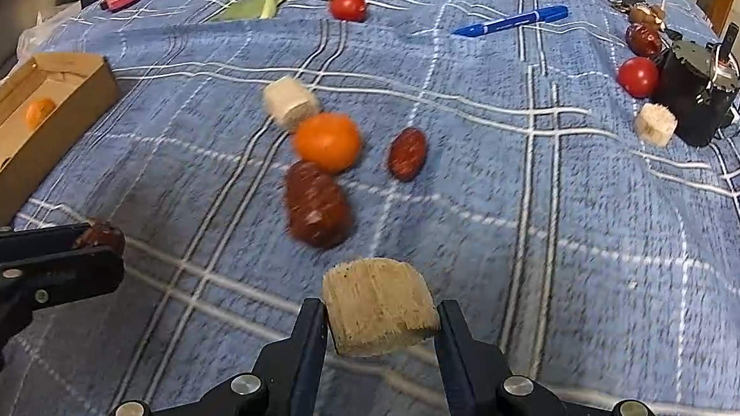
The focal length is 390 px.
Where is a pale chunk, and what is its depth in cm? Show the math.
Position in the image: (380, 305)
Edges: (328, 317), (430, 291)
Size in the image = √((430 − 328)² + (317 − 291)²) = 105 px
Real size ≈ 3.0 cm
Depth = focal length × real size / size in the image = 390 × 3.0 / 105 = 11.1 cm
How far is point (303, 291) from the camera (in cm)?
16.2
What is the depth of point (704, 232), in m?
0.16
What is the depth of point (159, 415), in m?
0.07
